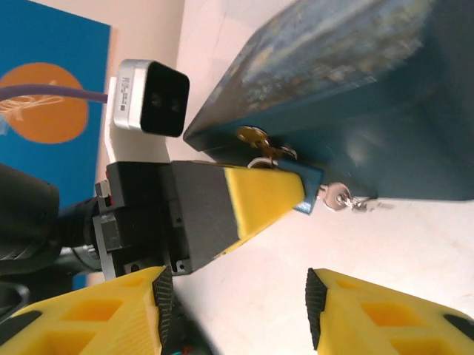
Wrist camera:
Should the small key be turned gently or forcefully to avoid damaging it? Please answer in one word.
Gently
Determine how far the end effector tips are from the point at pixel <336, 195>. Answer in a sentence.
The point at pixel <336, 195> sits 7.8 centimeters from the gripper's fingertips.
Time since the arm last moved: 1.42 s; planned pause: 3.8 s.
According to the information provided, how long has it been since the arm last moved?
It has been 1.42 s since the arm last moved.
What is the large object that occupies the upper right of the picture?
It is a dark, glossy box.
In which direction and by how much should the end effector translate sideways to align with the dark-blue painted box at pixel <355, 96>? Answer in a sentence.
The sideways correction needed to align the end effector with the dark-blue painted box at pixel <355, 96> is 3.9 centimeters right.
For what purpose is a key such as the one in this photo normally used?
It is normally used to open or close a lock.
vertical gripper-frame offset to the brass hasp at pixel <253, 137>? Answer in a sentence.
The TCP, moving up or down in the tool frame to center on the brass hasp at pixel <253, 137>, needs to go 2.2 centimeters up.
